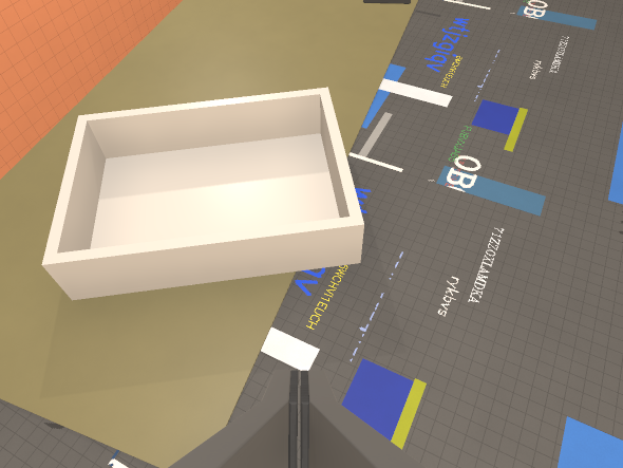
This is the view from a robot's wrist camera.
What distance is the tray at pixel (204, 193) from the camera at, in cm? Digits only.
37.0
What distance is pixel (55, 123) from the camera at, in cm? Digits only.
80.6
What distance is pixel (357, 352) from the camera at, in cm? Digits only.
29.2
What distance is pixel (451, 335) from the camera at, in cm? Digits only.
29.7
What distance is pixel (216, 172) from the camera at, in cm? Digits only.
38.4
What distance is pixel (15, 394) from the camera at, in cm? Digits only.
27.9
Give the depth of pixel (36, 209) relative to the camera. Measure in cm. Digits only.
36.9
